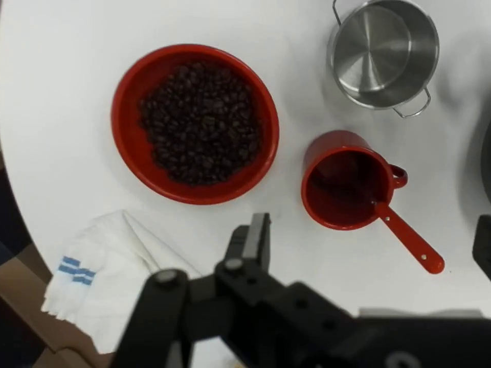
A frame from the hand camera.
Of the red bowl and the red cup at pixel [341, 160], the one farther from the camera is the red cup.
